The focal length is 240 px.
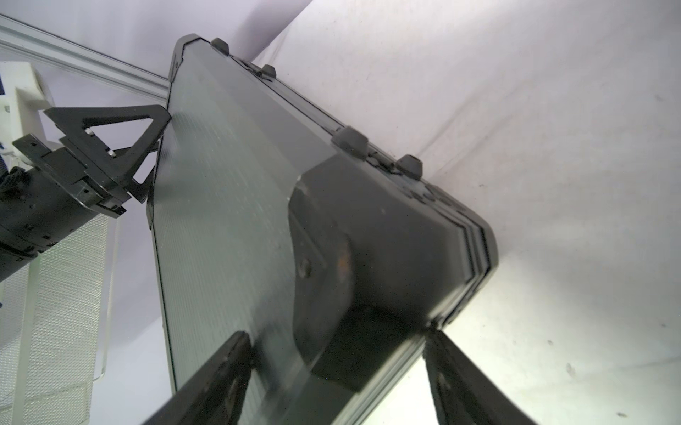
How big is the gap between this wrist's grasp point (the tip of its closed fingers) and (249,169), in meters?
0.080

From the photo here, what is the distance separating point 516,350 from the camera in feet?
0.384

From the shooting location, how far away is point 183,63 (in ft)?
0.621

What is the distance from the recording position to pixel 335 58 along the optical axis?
226 mm

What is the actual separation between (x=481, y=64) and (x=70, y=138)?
0.320 m

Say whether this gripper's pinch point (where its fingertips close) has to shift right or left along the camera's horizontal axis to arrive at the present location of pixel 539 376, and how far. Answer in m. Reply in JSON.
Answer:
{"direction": "right", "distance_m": 0.094}

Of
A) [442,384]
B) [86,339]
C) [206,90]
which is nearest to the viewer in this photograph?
[442,384]

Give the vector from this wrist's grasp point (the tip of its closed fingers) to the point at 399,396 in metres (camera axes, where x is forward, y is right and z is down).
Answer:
(0.061, 0.041, 0.064)

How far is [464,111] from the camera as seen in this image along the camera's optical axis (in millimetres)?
143

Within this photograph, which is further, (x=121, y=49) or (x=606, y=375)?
(x=121, y=49)

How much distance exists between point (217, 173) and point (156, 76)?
1.473ft

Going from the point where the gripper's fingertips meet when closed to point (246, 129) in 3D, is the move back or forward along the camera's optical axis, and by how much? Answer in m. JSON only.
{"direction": "forward", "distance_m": 0.022}

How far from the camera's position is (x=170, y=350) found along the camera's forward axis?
171mm

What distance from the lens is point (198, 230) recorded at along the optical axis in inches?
5.97

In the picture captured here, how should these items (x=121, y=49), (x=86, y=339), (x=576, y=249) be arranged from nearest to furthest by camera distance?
(x=576, y=249) → (x=86, y=339) → (x=121, y=49)

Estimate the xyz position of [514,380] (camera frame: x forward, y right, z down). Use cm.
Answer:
(11.7, 8.8, 7.8)

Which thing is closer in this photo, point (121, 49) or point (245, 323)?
point (245, 323)

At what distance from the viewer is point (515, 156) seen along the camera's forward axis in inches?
4.89

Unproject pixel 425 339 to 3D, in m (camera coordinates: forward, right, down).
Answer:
(0.089, 0.033, 0.045)

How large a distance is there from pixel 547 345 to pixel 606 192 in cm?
6.8

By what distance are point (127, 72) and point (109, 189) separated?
0.333 metres

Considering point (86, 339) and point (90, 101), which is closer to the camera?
point (86, 339)

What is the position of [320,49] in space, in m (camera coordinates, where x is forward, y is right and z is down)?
(0.243, -0.016, -0.152)

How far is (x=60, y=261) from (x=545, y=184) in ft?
1.580

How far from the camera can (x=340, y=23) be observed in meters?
0.226

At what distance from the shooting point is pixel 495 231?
0.417 ft
